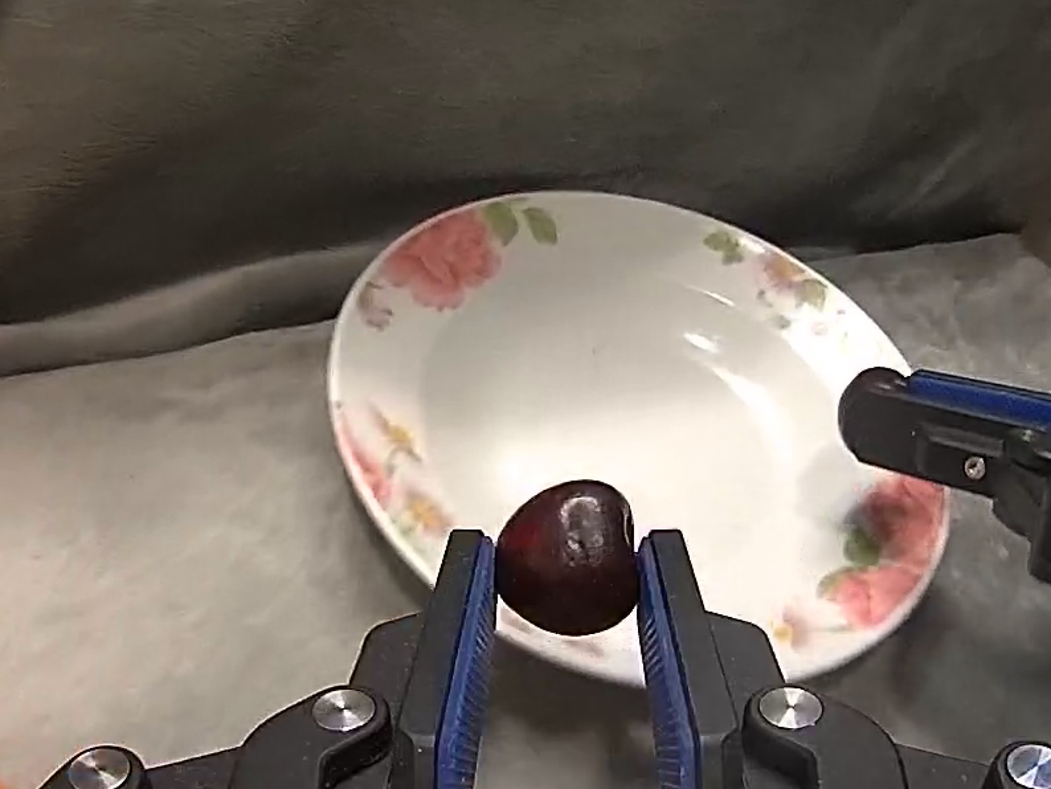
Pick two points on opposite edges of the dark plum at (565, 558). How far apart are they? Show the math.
Actual span ~ 2.3 cm
Endpoints: (559, 485), (572, 636)
Apparent span = sqrt((572 - 559)**2 + (636 - 485)**2) = 152 px
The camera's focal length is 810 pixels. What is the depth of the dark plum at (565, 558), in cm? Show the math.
Depth = focal length * actual span / apparent span = 810 * 2.3 / 152 = 12.3 cm
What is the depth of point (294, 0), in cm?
18.0
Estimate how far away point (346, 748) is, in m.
0.07
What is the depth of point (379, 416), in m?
0.20
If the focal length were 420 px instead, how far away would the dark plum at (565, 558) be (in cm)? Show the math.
Depth = focal length * actual span / apparent span = 420 * 2.3 / 152 = 6.4 cm
